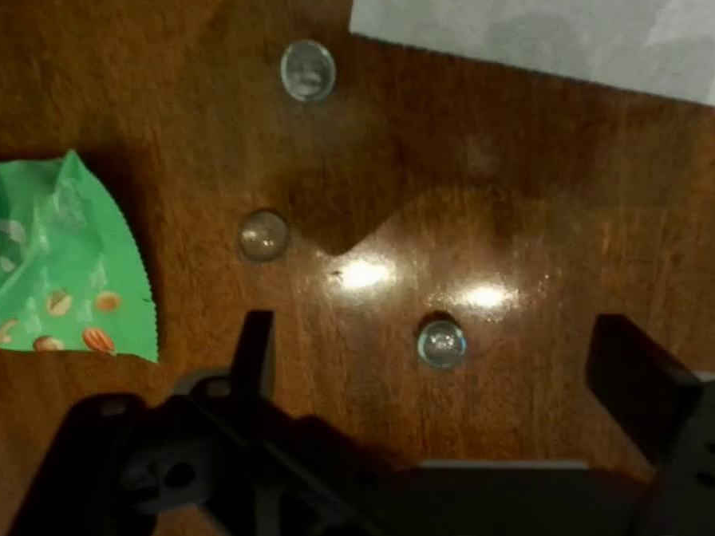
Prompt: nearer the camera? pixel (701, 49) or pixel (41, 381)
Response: pixel (701, 49)

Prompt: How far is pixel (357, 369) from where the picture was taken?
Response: 0.233m

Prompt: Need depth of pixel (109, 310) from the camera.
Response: 0.218m

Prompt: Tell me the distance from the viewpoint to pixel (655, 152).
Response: 0.205m

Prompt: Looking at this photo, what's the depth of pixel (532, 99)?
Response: 0.199m

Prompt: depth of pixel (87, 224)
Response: 0.196m

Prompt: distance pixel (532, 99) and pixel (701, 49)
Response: 0.053m

